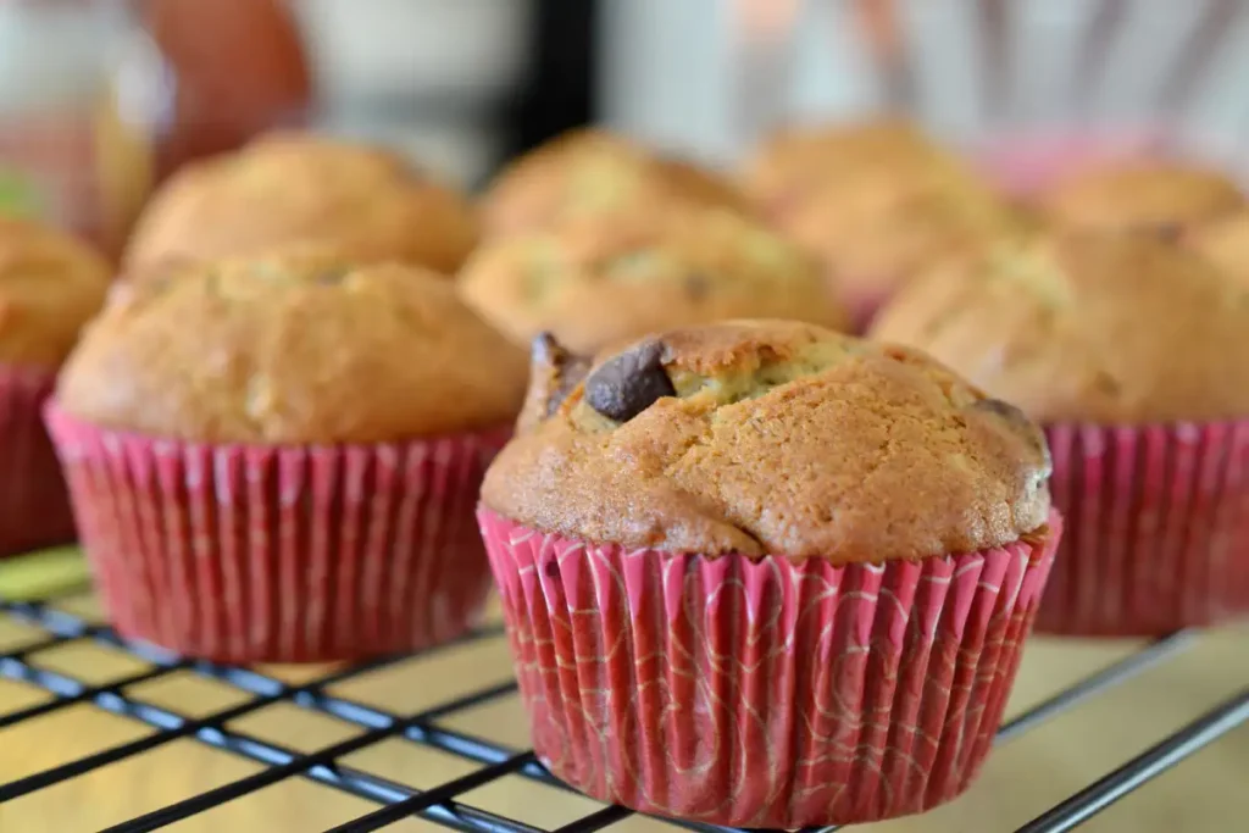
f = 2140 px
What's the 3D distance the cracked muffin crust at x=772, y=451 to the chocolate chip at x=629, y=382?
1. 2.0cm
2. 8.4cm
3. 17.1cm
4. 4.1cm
1
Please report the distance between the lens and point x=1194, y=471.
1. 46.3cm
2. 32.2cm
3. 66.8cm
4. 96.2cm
2
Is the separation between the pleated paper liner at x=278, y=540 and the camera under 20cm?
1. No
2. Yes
1
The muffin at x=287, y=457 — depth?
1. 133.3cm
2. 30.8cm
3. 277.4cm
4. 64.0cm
2
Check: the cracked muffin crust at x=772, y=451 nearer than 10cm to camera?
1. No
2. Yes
1
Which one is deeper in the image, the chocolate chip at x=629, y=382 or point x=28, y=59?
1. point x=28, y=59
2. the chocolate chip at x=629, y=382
1
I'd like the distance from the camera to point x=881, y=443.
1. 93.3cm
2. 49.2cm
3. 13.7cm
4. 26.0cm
4
